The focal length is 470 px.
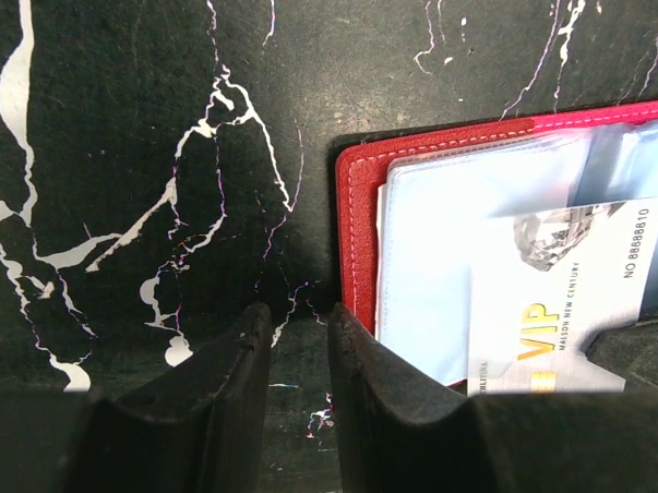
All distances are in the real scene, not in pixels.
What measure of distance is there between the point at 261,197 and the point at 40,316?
0.072 meters

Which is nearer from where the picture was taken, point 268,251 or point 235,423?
point 235,423

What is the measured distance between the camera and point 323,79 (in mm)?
115

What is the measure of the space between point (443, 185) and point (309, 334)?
0.065 meters

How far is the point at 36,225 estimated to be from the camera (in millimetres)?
116

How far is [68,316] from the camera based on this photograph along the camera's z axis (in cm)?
13.2

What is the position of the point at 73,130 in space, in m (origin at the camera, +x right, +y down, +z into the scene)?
(-0.059, -0.027, 0.107)

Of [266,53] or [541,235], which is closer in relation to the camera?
[266,53]

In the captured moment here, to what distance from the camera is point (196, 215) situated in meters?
0.126

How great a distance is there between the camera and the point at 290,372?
16.6 cm

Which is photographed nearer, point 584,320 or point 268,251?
point 268,251

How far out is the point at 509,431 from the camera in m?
0.032

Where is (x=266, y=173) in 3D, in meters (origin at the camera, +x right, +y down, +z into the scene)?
(-0.017, -0.019, 0.124)

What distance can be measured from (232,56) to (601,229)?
115 mm

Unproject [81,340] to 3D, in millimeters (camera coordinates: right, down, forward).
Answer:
(-75, 28, 137)

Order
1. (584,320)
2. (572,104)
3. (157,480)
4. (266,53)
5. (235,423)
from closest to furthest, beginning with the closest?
(157,480), (235,423), (266,53), (572,104), (584,320)

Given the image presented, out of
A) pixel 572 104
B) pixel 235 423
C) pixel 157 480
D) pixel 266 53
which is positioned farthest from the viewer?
pixel 572 104

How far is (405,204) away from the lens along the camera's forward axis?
5.22 inches

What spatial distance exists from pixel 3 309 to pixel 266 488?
13.0 centimetres

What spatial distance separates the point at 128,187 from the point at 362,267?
70mm

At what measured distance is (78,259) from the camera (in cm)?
12.3

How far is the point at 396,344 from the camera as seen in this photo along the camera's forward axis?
15.9 centimetres

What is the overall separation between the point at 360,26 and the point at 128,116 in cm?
5.8
